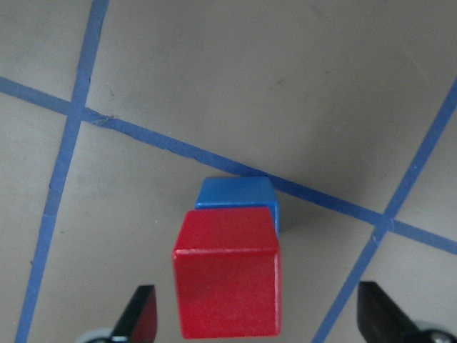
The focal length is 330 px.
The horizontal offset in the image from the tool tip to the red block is fourteen millimetres to the left.
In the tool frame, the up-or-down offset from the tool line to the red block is twenty-two millimetres up.
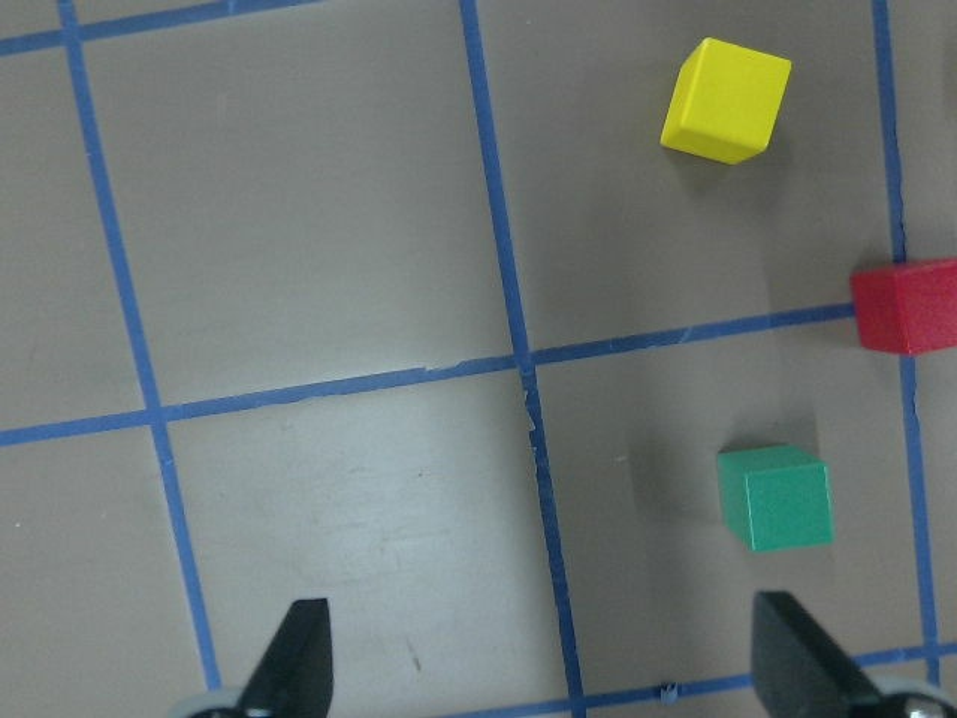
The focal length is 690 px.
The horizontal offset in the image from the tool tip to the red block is two hundred twenty-four millimetres to the right.
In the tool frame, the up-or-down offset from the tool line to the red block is sixty-four millimetres up.
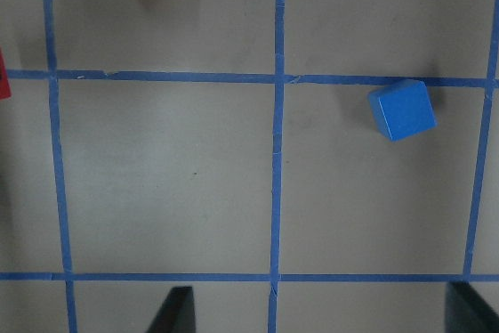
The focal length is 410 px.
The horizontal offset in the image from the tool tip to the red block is two hundred eighty-seven millimetres to the left.
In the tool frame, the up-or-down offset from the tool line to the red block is eighty-six millimetres up.
